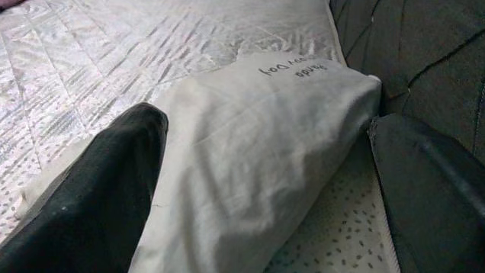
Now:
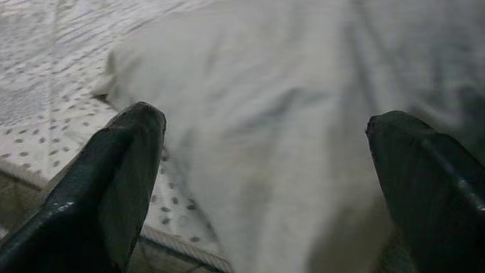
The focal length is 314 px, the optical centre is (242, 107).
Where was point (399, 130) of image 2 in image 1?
on the gripper
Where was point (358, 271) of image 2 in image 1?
out of view
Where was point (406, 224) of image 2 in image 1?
on the gripper
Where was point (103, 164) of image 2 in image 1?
on the gripper
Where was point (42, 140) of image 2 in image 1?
out of view
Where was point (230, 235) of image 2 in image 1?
out of view
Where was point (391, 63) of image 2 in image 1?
[216, 197]
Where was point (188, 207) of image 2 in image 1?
out of view
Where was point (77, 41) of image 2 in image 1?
out of view
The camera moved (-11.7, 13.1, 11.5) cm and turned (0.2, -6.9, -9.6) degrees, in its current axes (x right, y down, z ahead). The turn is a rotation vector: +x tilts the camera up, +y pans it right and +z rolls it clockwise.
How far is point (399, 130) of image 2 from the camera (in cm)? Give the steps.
Match in image 1: it moves with the camera, so can't triangulate
Estimated depth ≈ 8.5 cm
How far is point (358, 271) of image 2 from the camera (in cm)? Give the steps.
Match in image 1: out of view, so can't triangulate
Estimated depth ≈ 14.9 cm
